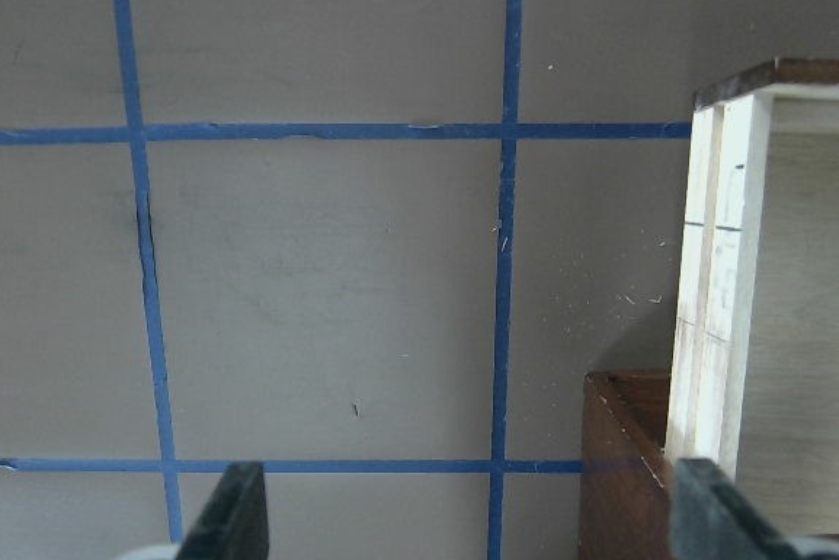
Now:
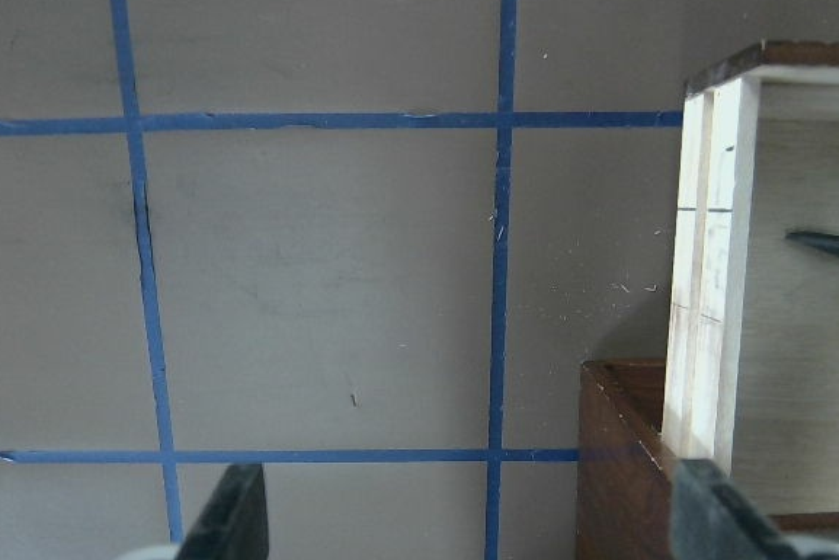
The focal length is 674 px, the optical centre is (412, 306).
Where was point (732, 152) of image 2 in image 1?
[742, 170]
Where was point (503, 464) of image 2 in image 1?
[506, 476]
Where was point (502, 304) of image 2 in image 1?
[506, 316]
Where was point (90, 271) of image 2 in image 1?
[92, 280]
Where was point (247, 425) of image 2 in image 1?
[249, 435]
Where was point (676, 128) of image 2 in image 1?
[684, 140]
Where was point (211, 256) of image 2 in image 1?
[214, 266]
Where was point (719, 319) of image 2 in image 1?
[725, 339]
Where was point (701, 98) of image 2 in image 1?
[711, 111]
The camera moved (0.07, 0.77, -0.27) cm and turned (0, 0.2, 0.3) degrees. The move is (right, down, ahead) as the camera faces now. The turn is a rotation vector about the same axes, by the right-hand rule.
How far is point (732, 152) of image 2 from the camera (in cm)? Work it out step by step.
In image 1: (742, 170)
Lens distortion: small
Without the rotation = (742, 170) rotated by (0, -0.2, -0.3) degrees = (738, 169)
Shift in y = 169 - 152 = 17 px
Pixels from centre = 169 - 306 = -137 px
Depth = (focal length * move down - pixels from centre * move ahead) / shift = (674 * 0.77 - (-137) * (-0.27)) / 17 = (518.98 - 36.99) / 17 = 481.99 / 17 = 28.4 cm
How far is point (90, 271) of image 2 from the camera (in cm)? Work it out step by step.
In image 1: (92, 280)
Lens distortion: small
Without the rotation = (92, 280) rotated by (0, -0.2, -0.3) degrees = (89, 282)
Shift in y = 282 - 271 = 11 px
Pixels from centre = 282 - 306 = -24 px
Depth = (focal length * move down - pixels from centre * move ahead) / shift = (674 * 0.77 - (-24) * (-0.27)) / 11 = (518.98 - 6.48) / 11 = 512.5 / 11 = 46.6 cm
